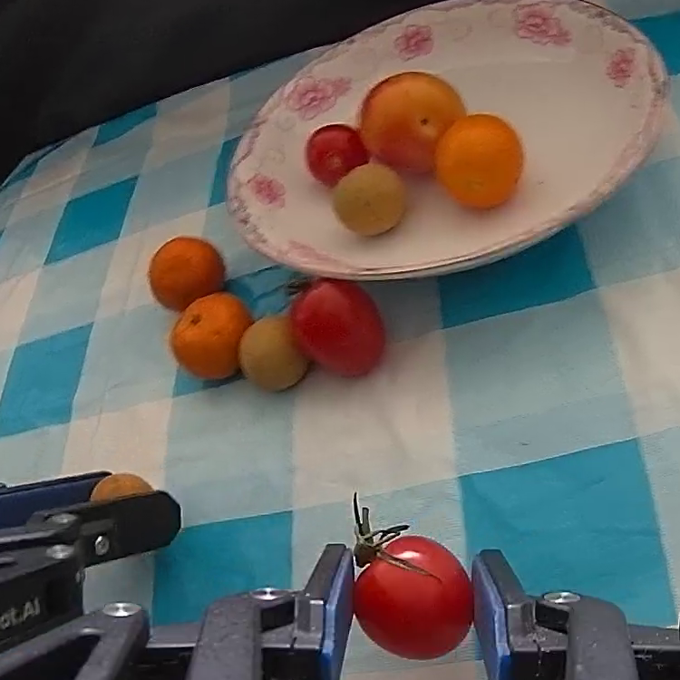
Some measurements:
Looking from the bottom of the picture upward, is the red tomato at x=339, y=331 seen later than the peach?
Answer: no
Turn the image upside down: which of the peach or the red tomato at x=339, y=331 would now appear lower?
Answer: the peach
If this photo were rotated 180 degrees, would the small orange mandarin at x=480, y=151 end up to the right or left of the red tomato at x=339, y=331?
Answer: left
